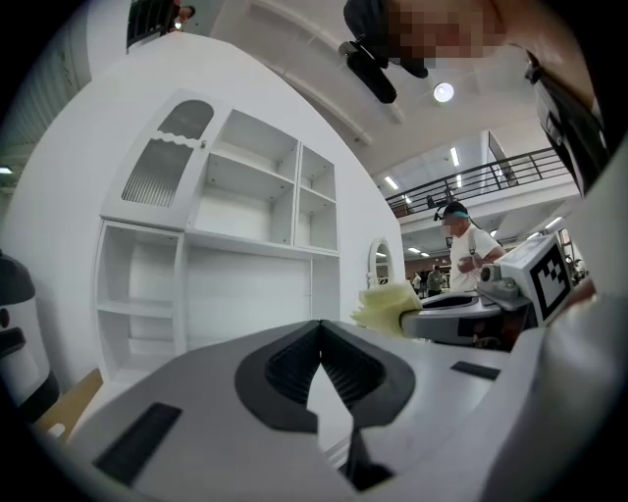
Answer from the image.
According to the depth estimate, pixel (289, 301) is 85 centimetres from the camera.
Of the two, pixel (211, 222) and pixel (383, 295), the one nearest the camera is pixel (383, 295).
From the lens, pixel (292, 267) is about 90 centimetres away.
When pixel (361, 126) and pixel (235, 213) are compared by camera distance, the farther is pixel (361, 126).
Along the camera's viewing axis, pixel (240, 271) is 70 centimetres out.
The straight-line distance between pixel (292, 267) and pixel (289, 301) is 21 centimetres.
